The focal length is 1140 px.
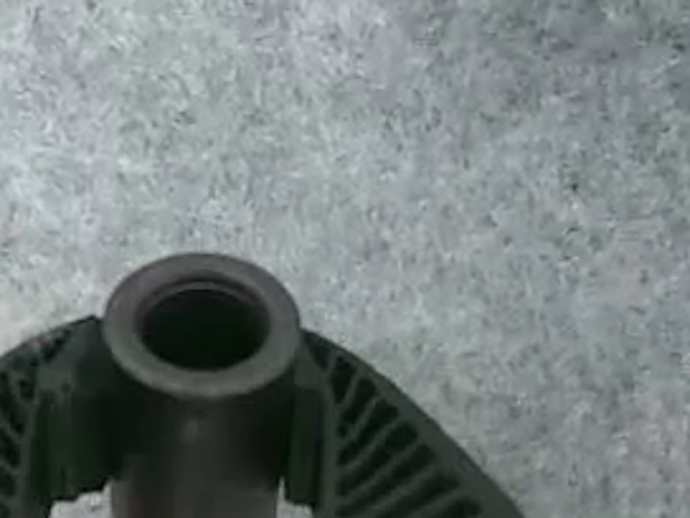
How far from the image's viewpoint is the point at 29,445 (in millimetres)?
107

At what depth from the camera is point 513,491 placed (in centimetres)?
26.3

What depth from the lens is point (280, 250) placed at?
25.4 centimetres

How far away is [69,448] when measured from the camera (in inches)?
4.62

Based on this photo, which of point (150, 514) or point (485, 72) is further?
point (485, 72)

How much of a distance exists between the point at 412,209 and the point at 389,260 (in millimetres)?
12

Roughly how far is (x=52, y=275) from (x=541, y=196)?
110 millimetres

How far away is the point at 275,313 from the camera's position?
0.123 metres

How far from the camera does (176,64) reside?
249 millimetres

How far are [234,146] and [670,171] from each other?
0.316 ft

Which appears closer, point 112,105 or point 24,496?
point 24,496

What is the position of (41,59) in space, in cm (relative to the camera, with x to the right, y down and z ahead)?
(-6.7, -4.4, 24.7)

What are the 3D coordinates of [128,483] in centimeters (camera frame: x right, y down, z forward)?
(-2.4, 2.5, 12.6)

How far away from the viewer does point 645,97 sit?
0.256 metres

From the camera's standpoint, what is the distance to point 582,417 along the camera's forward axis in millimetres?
262

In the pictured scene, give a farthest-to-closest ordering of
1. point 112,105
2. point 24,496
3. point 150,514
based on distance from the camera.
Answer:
point 112,105 > point 150,514 > point 24,496

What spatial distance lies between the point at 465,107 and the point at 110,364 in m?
0.152

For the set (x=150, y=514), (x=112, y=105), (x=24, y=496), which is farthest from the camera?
(x=112, y=105)

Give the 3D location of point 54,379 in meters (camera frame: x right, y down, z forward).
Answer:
(-0.030, 0.012, 0.117)

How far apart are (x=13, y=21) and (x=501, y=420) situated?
140mm

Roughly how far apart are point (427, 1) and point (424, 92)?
20 mm

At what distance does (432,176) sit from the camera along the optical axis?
25.5cm

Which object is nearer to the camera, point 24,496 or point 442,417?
point 24,496
